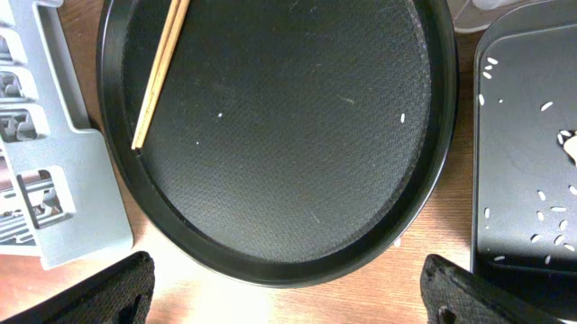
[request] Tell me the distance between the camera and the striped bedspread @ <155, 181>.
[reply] This image doesn't seem to have a striped bedspread in it.
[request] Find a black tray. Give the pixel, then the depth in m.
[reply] <523, 135>, 0.201 meters
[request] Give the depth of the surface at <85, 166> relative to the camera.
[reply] 0.360 meters
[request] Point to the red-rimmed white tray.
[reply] I can't answer that: there isn't a red-rimmed white tray in the photo.
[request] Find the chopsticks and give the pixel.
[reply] <160, 72>
